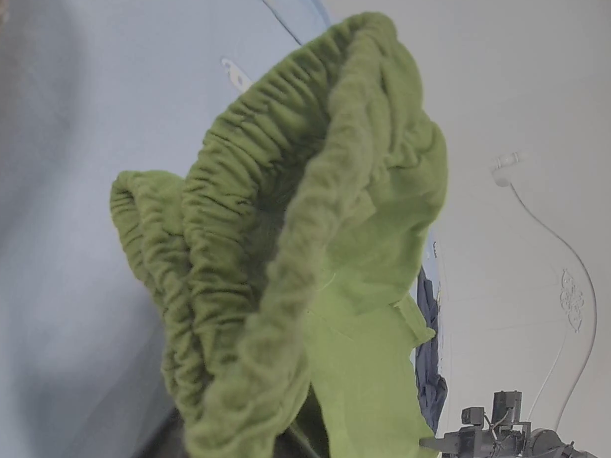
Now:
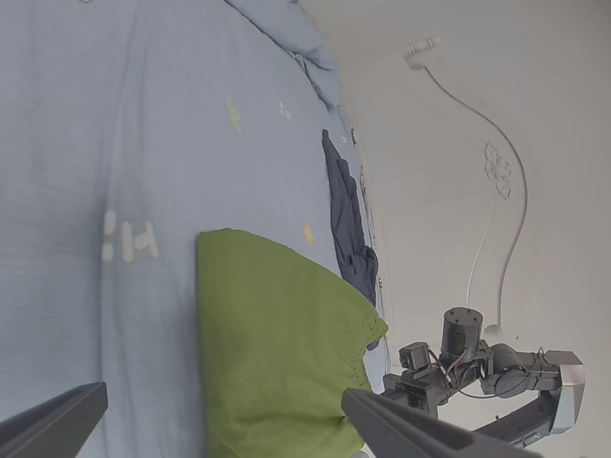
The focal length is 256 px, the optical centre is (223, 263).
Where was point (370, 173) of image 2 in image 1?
[447, 290]
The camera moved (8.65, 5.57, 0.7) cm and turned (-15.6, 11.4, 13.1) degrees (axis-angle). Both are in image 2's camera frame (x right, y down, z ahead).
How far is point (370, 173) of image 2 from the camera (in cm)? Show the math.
Match in image 1: (447, 290)
Lens distortion: too large to triangulate
Estimated depth ≈ 96.1 cm
